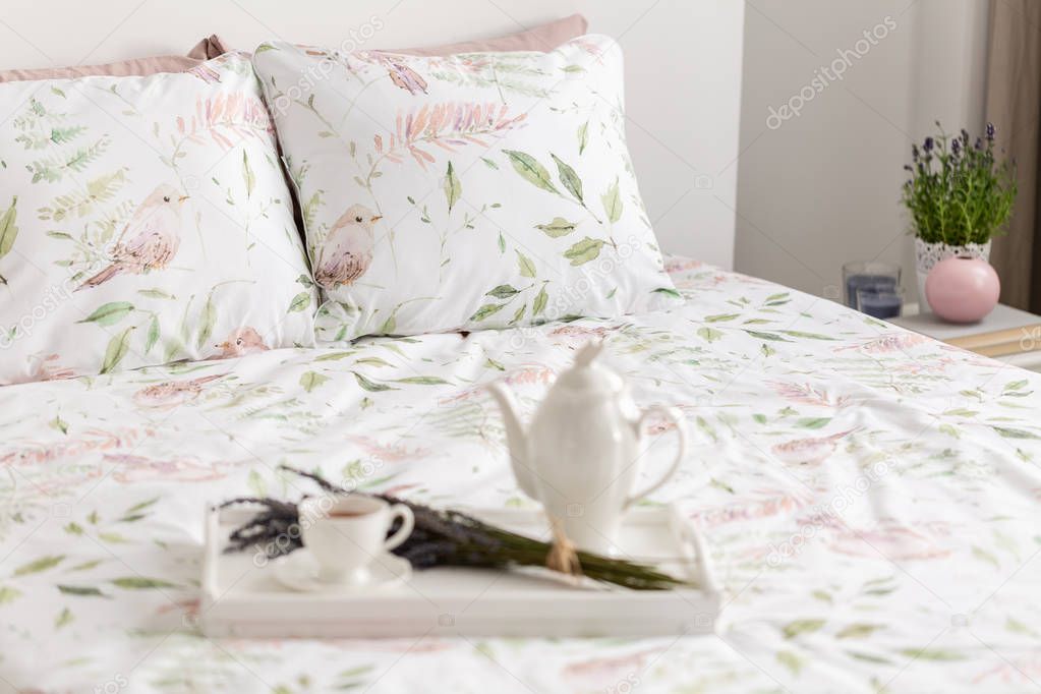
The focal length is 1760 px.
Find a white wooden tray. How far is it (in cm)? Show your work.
Pixel: (466, 593)
Endpoints: (205, 597), (716, 585)
Span in pixels = sqrt((716 - 205)^2 + (597 - 585)^2) = 511 px
Real span: about 47.9 cm
Depth = focal length * real span / span in pixels = 1760 * 47.9 / 511 = 165.0 cm
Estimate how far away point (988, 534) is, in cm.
184.2
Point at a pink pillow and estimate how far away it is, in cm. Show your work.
Pixel: (511, 42)
Endpoints: (382, 50), (588, 25)
Span in pixels = sqrt((588 - 382)^2 + (50 - 25)^2) = 208 px
Real span: about 36.7 cm
Depth = focal length * real span / span in pixels = 1760 * 36.7 / 208 = 310.5 cm
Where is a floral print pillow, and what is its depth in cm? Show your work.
Pixel: (462, 185)
Endpoints: (281, 141), (652, 232)
Span in pixels = sqrt((652 - 281)^2 + (232 - 141)^2) = 382 px
Real span: about 57.6 cm
Depth = focal length * real span / span in pixels = 1760 * 57.6 / 382 = 265.4 cm
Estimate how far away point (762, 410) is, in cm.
222.5
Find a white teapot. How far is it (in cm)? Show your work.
Pixel: (583, 450)
Endpoints: (579, 352), (597, 552)
Span in pixels = sqrt((597 - 579)^2 + (552 - 352)^2) = 201 px
Real span: about 19.6 cm
Depth = focal length * real span / span in pixels = 1760 * 19.6 / 201 = 171.6 cm
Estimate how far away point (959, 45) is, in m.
3.96
